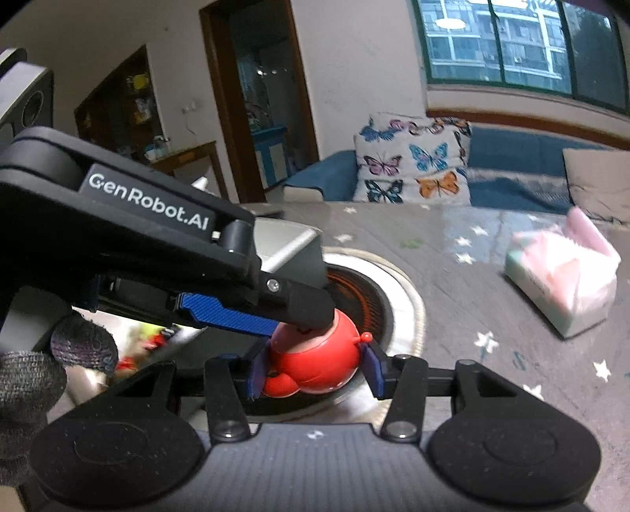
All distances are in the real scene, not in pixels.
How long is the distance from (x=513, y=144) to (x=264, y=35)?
3.290 meters

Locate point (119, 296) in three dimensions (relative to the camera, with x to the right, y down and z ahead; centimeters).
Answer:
(-9.8, 1.2, 12.3)

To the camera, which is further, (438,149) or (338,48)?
(338,48)

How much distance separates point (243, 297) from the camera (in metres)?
0.097

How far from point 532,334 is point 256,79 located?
425.7cm

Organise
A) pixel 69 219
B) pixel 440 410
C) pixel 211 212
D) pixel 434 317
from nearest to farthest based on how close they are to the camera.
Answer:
pixel 69 219 → pixel 211 212 → pixel 440 410 → pixel 434 317

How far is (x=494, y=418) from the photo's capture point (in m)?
0.050

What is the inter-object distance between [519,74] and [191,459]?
9.505 ft

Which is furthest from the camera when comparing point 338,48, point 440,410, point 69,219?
point 338,48

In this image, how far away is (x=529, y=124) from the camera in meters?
1.438

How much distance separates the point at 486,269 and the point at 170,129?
3117 millimetres

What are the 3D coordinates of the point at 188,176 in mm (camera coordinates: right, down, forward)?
(-1277, -971, 2660)

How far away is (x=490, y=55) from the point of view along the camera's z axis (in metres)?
1.618

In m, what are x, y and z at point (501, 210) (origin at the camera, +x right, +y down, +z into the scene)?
(0.339, -0.112, 0.447)

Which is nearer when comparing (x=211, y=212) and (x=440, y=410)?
(x=211, y=212)

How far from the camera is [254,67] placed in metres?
3.235

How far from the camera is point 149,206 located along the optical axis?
0.206 feet

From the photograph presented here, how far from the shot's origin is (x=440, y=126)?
4.471 ft

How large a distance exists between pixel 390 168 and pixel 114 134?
378.3 cm

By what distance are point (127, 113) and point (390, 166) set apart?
3.369 metres

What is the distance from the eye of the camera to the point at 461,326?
0.815 ft

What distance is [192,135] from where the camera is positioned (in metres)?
2.440
